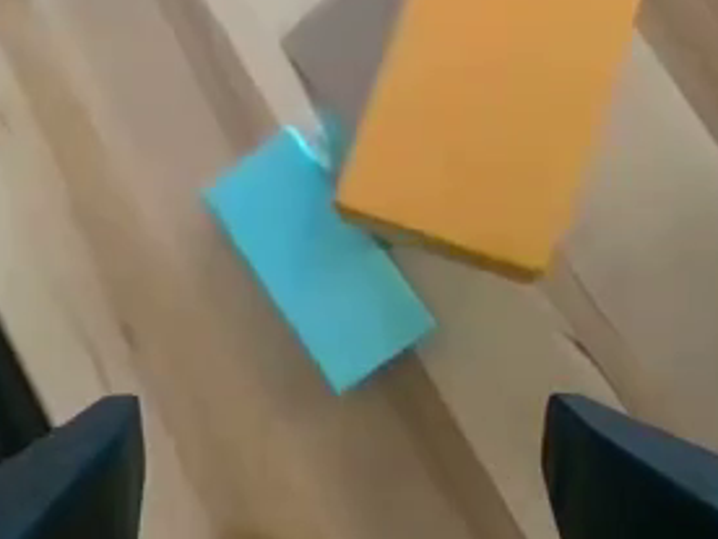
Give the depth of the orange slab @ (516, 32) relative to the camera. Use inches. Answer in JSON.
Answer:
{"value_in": 4.5}
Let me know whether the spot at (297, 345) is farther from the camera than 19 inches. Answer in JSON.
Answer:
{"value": false}
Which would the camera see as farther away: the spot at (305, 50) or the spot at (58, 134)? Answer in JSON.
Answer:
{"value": "spot at (58, 134)"}
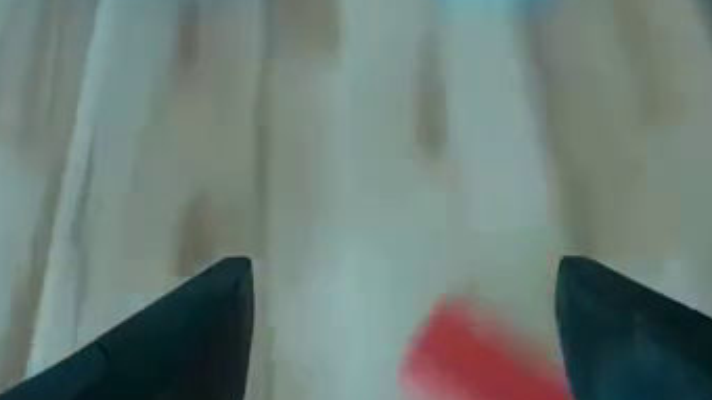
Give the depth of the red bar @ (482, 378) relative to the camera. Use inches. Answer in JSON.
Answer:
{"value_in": 9.6}
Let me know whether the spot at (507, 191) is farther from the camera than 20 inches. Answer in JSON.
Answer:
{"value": false}
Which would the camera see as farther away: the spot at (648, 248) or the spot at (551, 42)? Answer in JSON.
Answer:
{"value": "spot at (551, 42)"}
